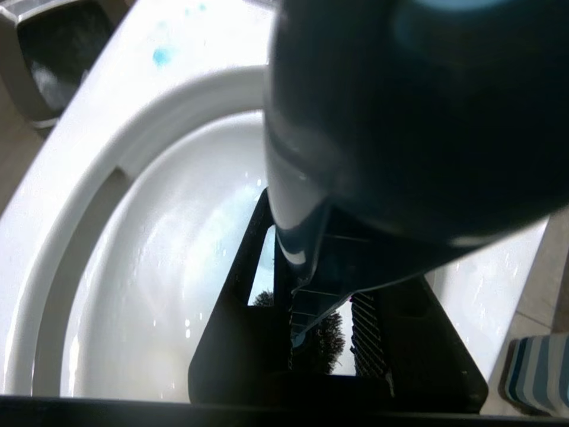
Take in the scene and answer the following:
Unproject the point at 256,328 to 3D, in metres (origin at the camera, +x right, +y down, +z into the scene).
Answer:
(-0.006, 0.024, 0.078)

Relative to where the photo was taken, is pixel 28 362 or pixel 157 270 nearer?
pixel 28 362

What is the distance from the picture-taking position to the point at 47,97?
0.476 m

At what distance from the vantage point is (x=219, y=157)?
1.322 ft

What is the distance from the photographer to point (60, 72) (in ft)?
1.906

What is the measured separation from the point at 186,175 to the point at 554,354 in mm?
535

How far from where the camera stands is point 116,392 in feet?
1.087

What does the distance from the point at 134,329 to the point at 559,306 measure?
675 mm

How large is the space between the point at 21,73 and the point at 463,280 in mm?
557

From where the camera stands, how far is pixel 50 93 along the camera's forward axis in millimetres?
486

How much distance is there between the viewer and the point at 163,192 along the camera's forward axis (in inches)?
15.14

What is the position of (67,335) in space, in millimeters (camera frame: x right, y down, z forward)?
(-178, 100, 308)

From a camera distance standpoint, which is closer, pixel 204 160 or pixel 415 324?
pixel 415 324

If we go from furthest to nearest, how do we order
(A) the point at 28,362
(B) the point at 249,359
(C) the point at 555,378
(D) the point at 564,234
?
(D) the point at 564,234 → (C) the point at 555,378 → (A) the point at 28,362 → (B) the point at 249,359

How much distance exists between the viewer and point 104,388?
1.062 feet

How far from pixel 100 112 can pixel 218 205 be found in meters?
0.162

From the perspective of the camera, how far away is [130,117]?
31.2 cm

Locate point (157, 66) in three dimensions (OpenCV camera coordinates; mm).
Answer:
(-110, -128, 329)

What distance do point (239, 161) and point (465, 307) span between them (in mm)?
263

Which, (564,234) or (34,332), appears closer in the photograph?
(34,332)

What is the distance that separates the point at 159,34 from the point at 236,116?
100 millimetres

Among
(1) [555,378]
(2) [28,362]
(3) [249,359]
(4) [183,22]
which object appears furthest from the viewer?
(1) [555,378]

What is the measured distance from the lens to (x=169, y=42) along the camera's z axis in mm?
337
